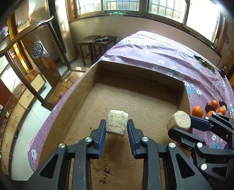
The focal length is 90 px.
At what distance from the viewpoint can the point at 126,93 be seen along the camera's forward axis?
0.601 feet

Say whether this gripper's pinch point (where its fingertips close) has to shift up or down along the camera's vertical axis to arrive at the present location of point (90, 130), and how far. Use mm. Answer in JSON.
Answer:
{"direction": "down", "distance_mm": 19}

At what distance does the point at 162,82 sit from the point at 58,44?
0.71 metres

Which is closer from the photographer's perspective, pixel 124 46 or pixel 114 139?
pixel 114 139

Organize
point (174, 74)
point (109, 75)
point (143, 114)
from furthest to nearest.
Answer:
point (174, 74), point (109, 75), point (143, 114)

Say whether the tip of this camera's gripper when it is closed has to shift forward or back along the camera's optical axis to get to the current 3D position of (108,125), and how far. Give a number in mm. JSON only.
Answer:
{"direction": "back", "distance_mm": 24}

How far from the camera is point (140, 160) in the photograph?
11.2cm

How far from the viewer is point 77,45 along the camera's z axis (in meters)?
1.22

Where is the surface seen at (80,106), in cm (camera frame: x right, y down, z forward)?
(-6.9, 1.4, 15.8)

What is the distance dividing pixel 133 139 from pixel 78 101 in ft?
0.38

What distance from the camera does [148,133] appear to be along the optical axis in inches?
5.41

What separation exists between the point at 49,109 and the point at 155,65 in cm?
64.1

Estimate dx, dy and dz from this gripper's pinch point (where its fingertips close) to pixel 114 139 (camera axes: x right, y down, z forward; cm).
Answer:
(-0.3, 3.0, 0.0)

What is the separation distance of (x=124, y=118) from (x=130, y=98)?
72mm

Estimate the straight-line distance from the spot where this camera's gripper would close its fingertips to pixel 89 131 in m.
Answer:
0.05

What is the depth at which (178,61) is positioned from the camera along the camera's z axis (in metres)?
0.29

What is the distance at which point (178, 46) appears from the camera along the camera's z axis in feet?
1.37

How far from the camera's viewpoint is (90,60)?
1.44 m

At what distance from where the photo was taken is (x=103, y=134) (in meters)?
0.10

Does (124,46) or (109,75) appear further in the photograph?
(124,46)

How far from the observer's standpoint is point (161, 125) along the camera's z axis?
0.14 meters

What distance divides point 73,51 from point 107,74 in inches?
70.36

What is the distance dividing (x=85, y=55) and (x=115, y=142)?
5.409ft

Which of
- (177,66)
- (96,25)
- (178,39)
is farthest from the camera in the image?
(96,25)

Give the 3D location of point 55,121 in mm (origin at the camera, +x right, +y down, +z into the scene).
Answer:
(-94, 34, 112)

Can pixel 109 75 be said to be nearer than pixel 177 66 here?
Yes

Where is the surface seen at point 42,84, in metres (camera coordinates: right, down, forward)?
(-1.248, -0.238, 1.114)
